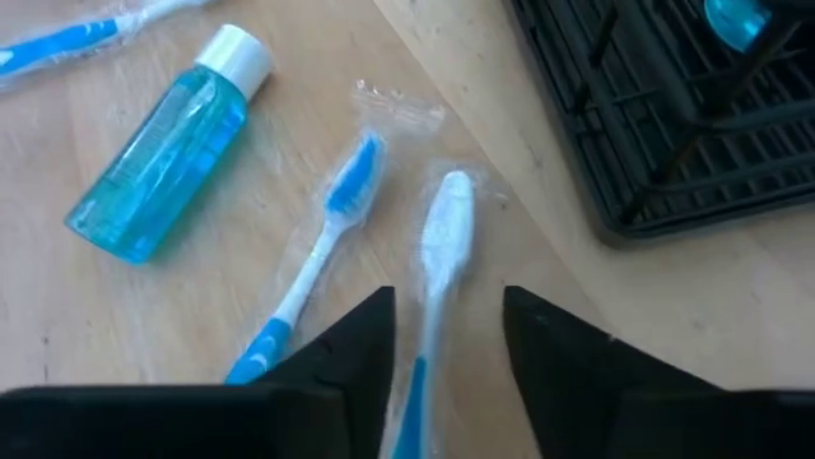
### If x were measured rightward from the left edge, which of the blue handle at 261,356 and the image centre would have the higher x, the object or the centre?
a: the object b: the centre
b

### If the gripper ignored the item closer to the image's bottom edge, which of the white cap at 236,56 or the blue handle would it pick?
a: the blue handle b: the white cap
b

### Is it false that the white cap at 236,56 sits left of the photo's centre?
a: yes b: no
b

